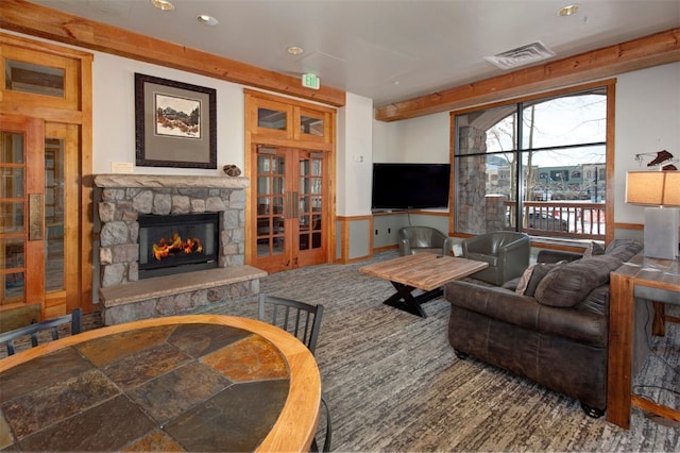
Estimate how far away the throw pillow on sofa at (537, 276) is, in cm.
235.1
